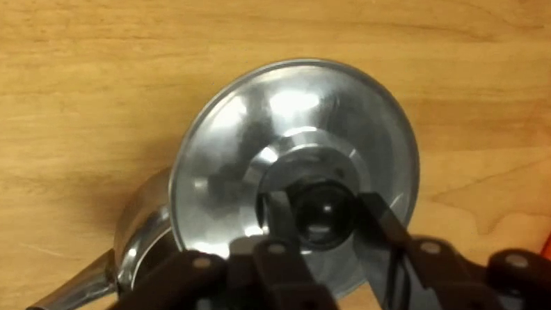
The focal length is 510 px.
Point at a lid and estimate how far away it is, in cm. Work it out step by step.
Position in the image: (306, 122)
Opposite edges: (172, 174), (411, 130)
Size in the image = √((411 − 172)² + (174 − 130)²) = 243 px
Physical size ≈ 8.9 cm
Distance = focal length × physical size / size in the image = 510 × 8.9 / 243 = 18.7 cm
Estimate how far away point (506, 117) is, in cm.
36.5
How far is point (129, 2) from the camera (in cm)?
28.8
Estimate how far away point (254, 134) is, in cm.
17.6
